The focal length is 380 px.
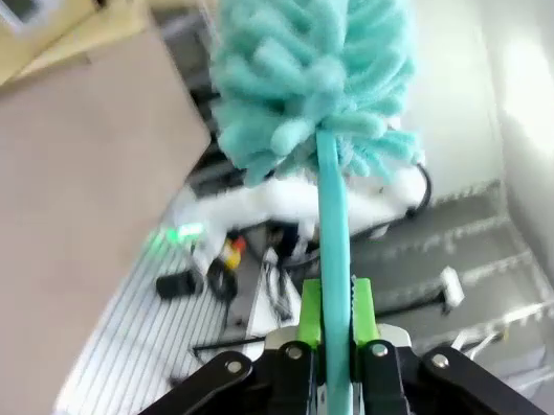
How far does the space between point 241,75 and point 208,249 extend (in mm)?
1056

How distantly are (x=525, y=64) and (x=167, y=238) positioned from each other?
2.74 meters

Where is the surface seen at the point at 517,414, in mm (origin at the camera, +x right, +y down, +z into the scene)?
(54, 48, 65)

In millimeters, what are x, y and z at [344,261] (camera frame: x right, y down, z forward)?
(21, 17, 119)

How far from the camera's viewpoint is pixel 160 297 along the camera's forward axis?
3.110 feet

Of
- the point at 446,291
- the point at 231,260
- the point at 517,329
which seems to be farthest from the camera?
the point at 517,329

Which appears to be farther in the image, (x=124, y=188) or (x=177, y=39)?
(x=177, y=39)

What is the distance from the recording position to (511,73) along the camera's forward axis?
8.550 ft

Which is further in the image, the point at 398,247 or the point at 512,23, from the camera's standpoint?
the point at 398,247

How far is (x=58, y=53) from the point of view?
1.346ft

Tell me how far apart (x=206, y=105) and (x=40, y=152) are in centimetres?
221.7

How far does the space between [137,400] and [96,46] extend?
0.72 m

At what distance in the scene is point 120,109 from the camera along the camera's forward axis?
2.551ft

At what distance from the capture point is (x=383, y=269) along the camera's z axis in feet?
12.19

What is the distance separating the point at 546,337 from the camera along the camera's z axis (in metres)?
2.32

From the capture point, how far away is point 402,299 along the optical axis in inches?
130.66

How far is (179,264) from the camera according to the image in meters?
1.07

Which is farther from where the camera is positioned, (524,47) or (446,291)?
(524,47)

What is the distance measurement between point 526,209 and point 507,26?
6.199 feet

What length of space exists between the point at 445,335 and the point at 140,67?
2.98m

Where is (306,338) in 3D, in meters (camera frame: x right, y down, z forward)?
(0.008, 0.039, 0.109)

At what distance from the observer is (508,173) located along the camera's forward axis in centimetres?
354.8

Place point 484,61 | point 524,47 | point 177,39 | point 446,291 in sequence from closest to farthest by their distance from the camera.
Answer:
point 446,291
point 524,47
point 177,39
point 484,61
